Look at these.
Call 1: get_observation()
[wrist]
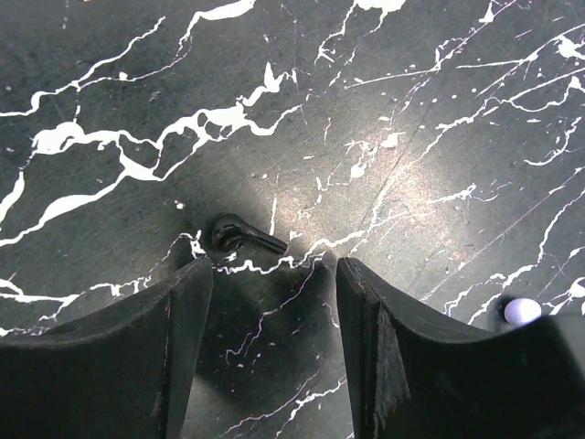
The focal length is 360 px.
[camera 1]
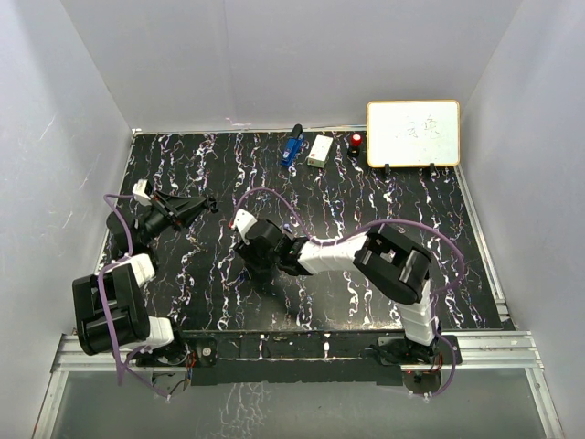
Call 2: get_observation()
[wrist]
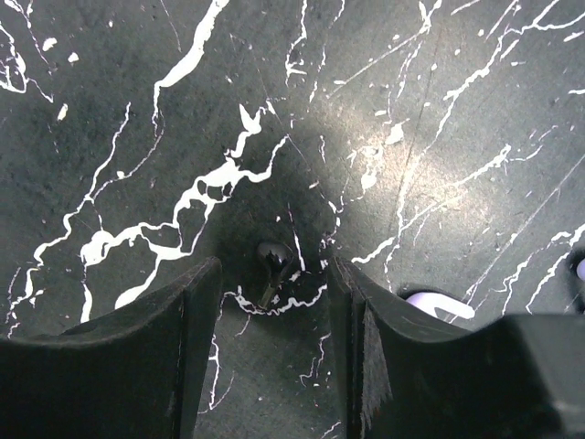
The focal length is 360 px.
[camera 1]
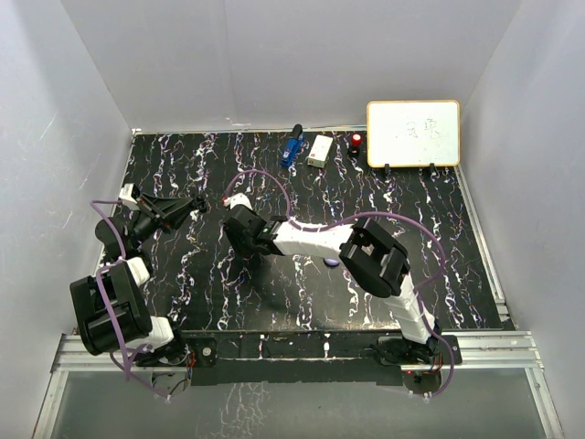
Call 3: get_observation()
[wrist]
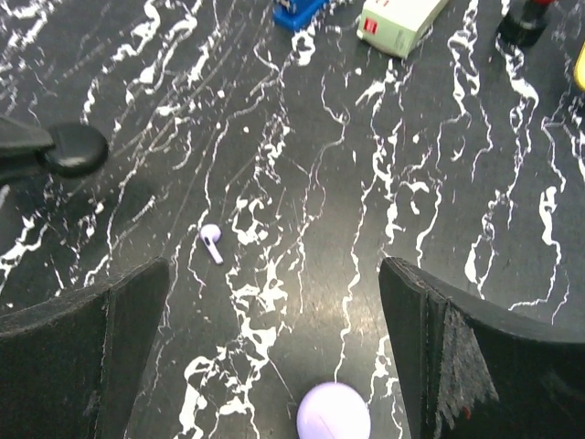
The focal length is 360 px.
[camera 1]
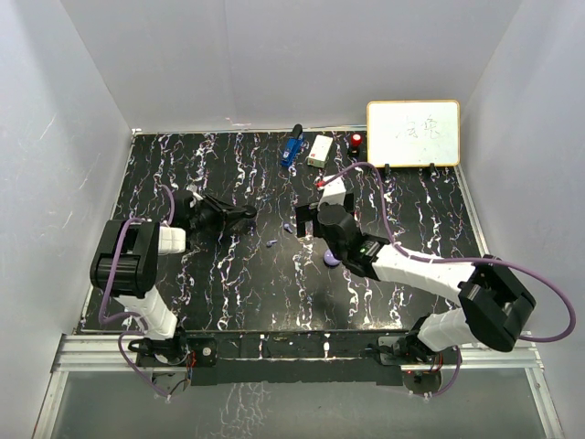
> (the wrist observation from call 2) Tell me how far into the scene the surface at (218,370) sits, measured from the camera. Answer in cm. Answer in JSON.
{"answer_cm": 18.0}
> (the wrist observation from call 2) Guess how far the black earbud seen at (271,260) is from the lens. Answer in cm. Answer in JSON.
{"answer_cm": 16.6}
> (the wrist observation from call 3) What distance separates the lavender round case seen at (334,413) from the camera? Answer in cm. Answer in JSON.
{"answer_cm": 23.7}
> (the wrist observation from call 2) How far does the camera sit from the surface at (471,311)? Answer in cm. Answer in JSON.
{"answer_cm": 16.1}
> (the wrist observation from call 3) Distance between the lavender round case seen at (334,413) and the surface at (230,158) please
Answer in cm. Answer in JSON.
{"answer_cm": 22.0}
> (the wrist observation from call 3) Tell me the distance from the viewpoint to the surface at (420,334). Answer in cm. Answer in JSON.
{"answer_cm": 10.5}
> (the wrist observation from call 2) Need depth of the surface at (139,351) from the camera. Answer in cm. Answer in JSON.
{"answer_cm": 6.4}
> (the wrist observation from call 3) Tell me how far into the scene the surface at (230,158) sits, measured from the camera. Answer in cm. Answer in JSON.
{"answer_cm": 32.5}
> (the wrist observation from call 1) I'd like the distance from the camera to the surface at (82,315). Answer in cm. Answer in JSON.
{"answer_cm": 15.2}
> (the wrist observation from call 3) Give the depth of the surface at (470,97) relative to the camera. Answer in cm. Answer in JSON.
{"answer_cm": 34.0}
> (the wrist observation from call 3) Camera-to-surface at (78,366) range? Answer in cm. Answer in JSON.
{"answer_cm": 8.3}
